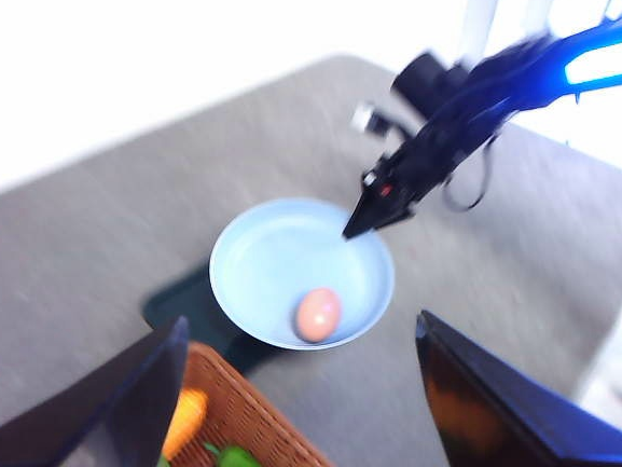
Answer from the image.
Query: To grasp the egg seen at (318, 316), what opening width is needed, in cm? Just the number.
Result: 4.9
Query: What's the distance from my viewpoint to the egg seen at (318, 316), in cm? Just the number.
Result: 54.9
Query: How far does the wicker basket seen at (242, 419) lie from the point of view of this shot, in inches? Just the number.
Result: 18.6
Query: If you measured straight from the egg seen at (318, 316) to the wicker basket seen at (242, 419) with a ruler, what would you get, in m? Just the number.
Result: 0.134
